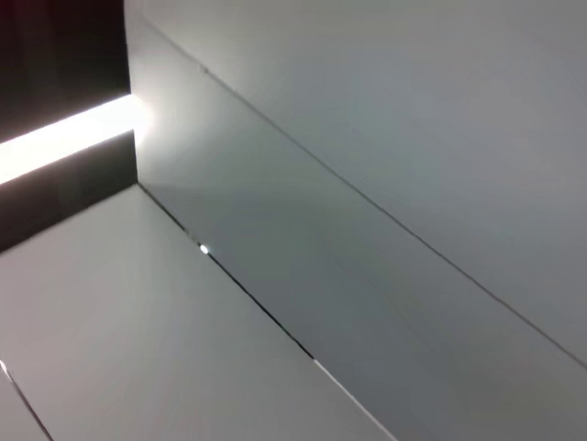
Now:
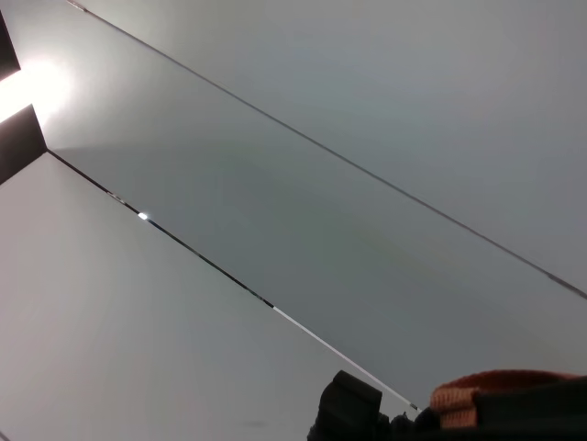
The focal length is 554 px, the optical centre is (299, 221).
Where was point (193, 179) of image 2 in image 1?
[267, 230]
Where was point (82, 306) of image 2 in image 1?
[143, 331]
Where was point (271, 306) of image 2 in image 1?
[315, 360]
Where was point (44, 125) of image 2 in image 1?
[139, 161]
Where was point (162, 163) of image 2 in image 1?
[241, 211]
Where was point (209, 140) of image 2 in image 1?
[290, 197]
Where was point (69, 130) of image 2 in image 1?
[161, 168]
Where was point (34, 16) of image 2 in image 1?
[154, 67]
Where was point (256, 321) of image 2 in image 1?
[301, 374]
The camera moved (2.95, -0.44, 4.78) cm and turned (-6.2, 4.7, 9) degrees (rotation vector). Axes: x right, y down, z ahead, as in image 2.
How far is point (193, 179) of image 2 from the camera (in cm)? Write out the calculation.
Match in image 1: (267, 230)
Lens distortion: small
With the camera's turn undone = (267, 230) rotated by (6.2, -4.7, -9) degrees = (218, 179)
Shift in x = 218 - 193 = 25 px
Pixels from centre = 218 - 299 = -81 px
Depth = (focal length * move right - pixels from centre * move ahead) / shift = (554 * 2.95 - (-81) * 4.78) / 25 = (1634.3 - (-387.18)) / 25 = 2021.48 / 25 = 80.9 cm
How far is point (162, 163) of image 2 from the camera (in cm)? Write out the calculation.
Match in image 1: (241, 211)
Lens distortion: small
With the camera's turn undone = (241, 211) rotated by (6.2, -4.7, -9) degrees = (188, 163)
Shift in x = 188 - 162 = 26 px
Pixels from centre = 188 - 299 = -111 px
Depth = (focal length * move right - pixels from centre * move ahead) / shift = (554 * 2.95 - (-111) * 4.78) / 26 = (1634.3 - (-530.58)) / 26 = 2164.88 / 26 = 83.3 cm
